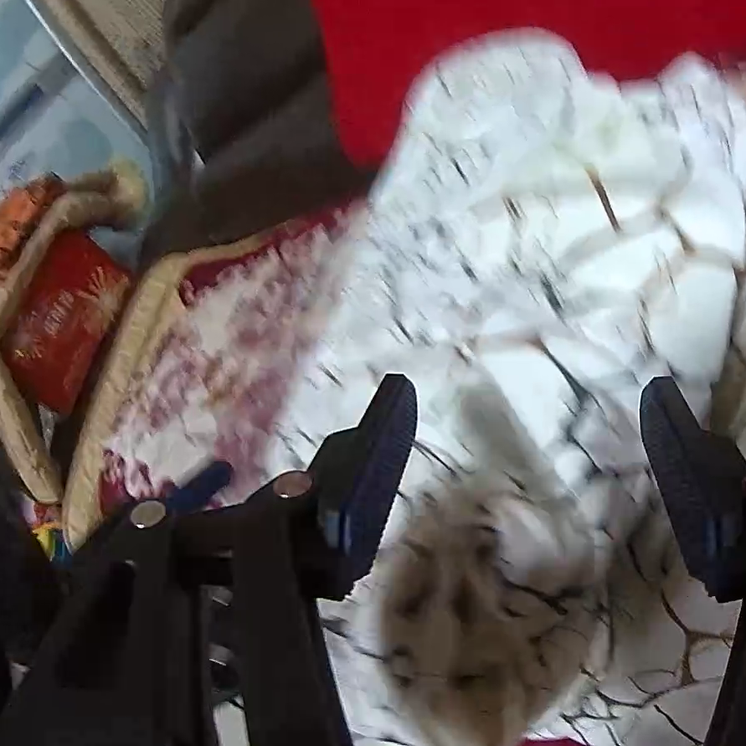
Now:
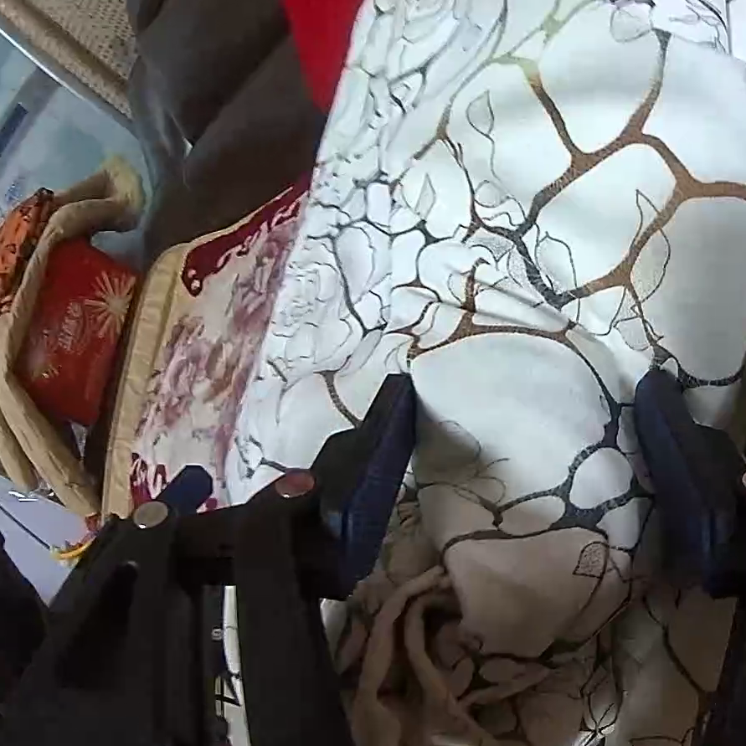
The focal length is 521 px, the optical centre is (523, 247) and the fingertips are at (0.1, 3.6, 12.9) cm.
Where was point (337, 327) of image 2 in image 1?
[388, 341]
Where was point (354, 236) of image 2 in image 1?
[407, 270]
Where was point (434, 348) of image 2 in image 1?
[472, 361]
